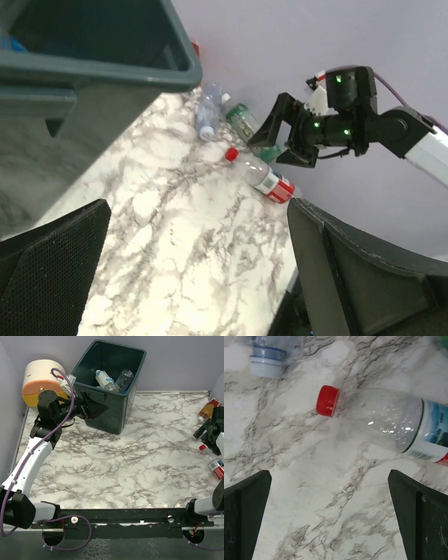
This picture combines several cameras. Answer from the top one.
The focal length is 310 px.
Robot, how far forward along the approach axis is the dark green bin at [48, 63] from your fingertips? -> 4.6cm
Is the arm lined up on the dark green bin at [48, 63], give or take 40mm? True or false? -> false
